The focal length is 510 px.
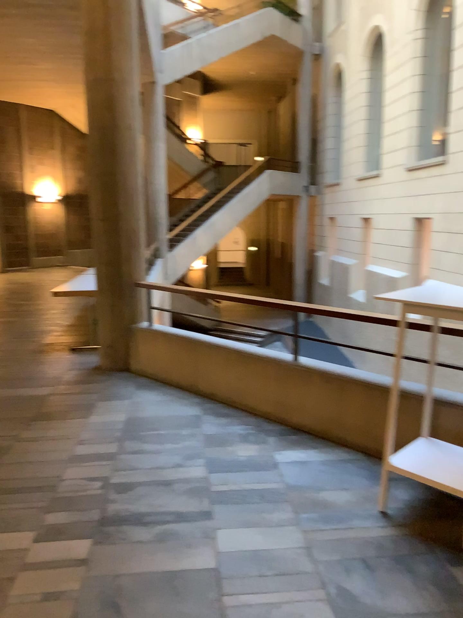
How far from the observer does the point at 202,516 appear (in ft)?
8.82

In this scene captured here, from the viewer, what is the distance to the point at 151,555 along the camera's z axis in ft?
7.84

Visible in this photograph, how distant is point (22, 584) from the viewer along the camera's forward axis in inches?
87.4

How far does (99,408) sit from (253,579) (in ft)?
7.64

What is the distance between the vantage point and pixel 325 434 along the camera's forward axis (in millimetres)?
3648

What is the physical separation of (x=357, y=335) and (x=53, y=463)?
7.15ft

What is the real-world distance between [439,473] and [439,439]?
51 centimetres

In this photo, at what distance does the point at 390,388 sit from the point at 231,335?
2.01 metres

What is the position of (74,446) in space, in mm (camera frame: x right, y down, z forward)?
(-1067, 988, 3510)

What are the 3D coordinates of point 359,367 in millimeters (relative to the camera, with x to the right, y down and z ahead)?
(885, 444, 3521)

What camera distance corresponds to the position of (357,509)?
277cm

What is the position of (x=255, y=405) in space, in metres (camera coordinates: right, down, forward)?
(0.20, 0.82, 4.05)

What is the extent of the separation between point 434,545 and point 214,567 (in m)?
1.06

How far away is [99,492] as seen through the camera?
9.62 ft

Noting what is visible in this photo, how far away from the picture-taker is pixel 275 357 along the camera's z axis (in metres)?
3.89

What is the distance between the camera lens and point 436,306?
7.94ft

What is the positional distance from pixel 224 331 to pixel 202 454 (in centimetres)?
143

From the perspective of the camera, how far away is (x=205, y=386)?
443 centimetres

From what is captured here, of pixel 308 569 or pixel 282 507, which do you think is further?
pixel 282 507
